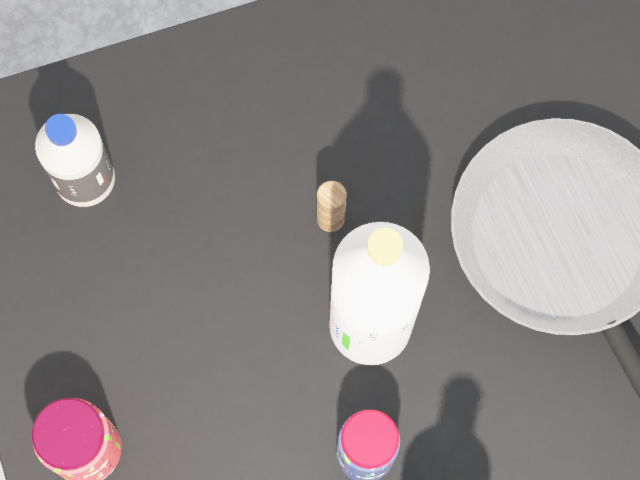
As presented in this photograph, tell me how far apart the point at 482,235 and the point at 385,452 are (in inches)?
11.73

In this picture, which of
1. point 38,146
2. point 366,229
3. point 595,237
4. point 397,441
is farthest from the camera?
point 595,237

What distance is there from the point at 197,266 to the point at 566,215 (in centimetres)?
40.6

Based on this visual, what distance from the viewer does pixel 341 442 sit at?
131.8 centimetres

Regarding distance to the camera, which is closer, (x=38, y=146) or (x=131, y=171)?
(x=38, y=146)

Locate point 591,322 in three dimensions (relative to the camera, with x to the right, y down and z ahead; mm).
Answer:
(286, 87, 1444)

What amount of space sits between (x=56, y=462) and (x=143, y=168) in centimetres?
36.2

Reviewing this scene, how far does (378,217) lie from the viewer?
1502 mm

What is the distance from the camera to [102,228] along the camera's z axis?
149.7 cm

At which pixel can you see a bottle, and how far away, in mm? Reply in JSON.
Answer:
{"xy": [75, 159], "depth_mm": 1390}

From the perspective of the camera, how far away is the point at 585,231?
4.903 feet

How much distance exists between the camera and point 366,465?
1309 mm

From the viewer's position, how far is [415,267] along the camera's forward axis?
121.8 cm

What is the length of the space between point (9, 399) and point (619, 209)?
68.7cm

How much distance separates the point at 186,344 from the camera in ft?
4.794

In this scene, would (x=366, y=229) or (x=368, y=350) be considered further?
(x=368, y=350)

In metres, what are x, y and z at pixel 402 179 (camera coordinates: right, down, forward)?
(0.091, -0.067, 1.514)

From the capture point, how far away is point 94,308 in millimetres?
1472
